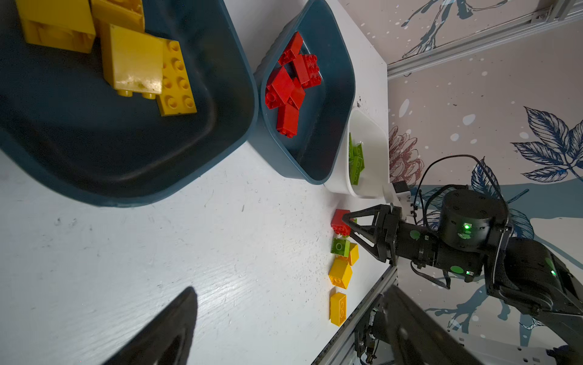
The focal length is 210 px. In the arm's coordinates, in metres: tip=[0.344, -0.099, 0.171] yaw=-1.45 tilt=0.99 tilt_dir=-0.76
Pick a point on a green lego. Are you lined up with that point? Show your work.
Green lego: at (341, 245)
Where the gripper would land if lowered vertically: (162, 246)
Offset right in the picture ≈ 0.329 m
Offset up in the picture ≈ -0.050 m
Picture right, in the arm's axes = (cos(yaw), sin(yaw)) = (cos(-1.45), sin(-1.45)) = (0.121, -0.993)
Picture up, in the arm's axes = (-sin(yaw), cos(yaw)) = (0.993, 0.121)
Move = offset right · picture right + offset up · picture up = 0.329 · (0.121, -0.993) + (-0.050) · (0.993, 0.121) = (-0.010, -0.333) m
New position = tip + move = (0.344, -0.099) + (-0.010, -0.333) = (0.334, -0.432) m
Length of the move = √((-0.010)² + (-0.333)²) = 0.333 m
Lined up (within 0.02 m)? 0.333 ≥ 0.02, so no
